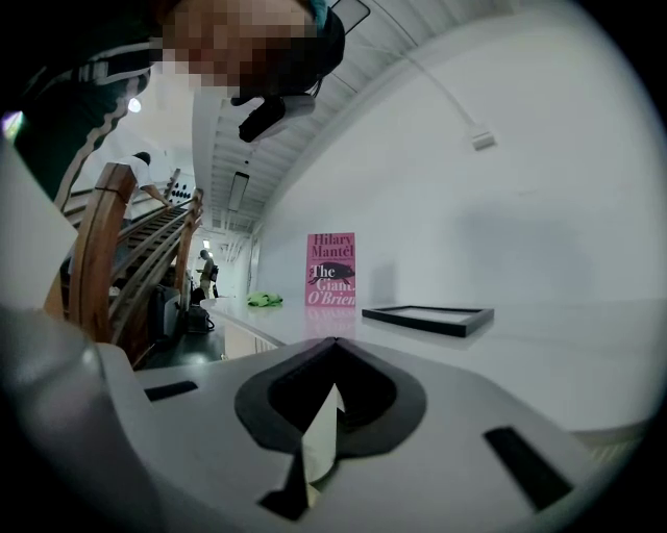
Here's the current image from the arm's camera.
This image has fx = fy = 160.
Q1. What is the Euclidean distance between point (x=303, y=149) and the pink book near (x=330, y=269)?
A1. 1.98 meters.

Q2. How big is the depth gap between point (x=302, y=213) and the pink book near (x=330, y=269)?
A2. 0.93 meters.

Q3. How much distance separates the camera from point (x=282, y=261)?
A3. 1.62 meters.

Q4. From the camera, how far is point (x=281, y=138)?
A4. 1.55 meters.

